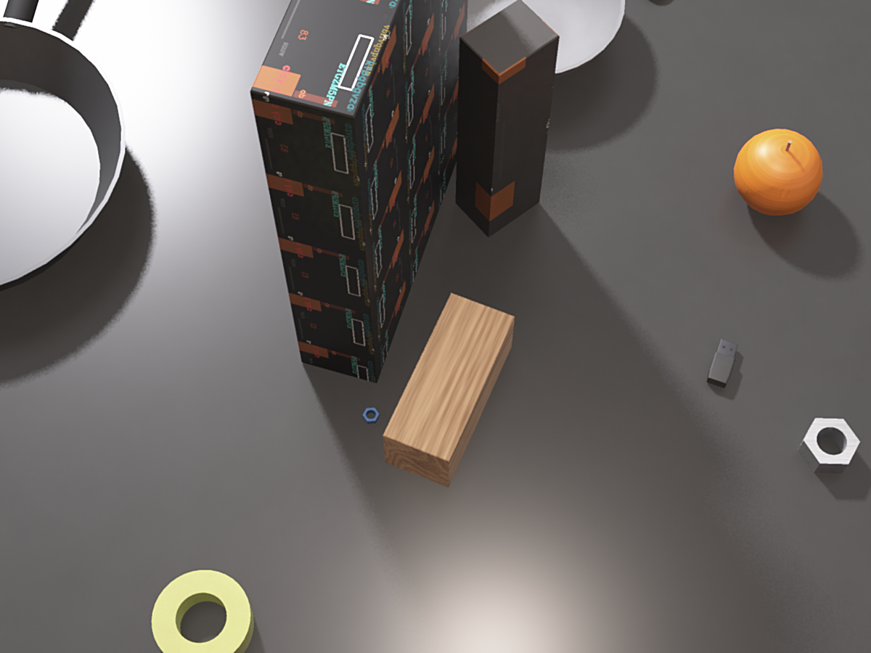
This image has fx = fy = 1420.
The image puts the block at (448, 389) at a depth of 0.919 meters.
The real-world distance between the nut at (369, 411) and the spot at (294, 442) is approximately 0.054 meters.
The distance from the camera to the USB stick at (722, 363) is 0.970 meters.
The nut at (369, 411) lies at roughly 0.960 meters from the camera.
From the viewpoint of this photo, the spot at (185, 611) is 0.898 meters away.
The depth of the spot at (764, 170) is 0.992 meters.
The depth at the spot at (440, 219) is 1.033 meters.
